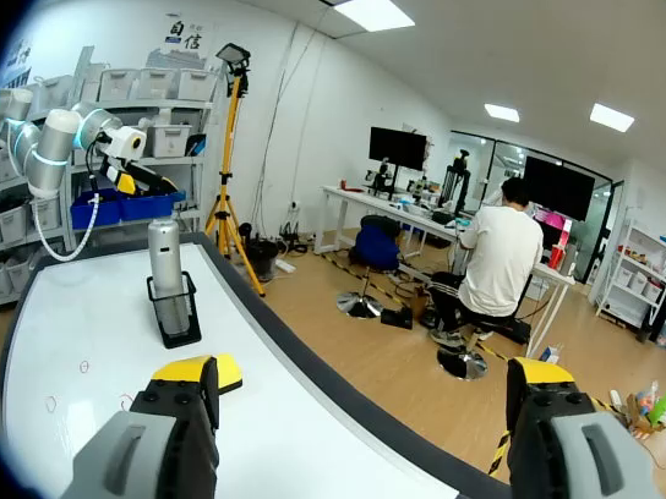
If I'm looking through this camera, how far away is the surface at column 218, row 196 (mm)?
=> The depth is 2044 mm.
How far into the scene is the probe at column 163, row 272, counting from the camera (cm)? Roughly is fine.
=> The camera is 32 cm from the probe at column 163, row 272.
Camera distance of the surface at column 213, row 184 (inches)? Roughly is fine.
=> Maybe 92 in.
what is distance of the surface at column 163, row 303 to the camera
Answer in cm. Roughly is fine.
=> That's 32 cm.
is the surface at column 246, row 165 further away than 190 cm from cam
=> Yes.
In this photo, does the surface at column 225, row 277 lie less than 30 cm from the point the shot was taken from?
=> No.
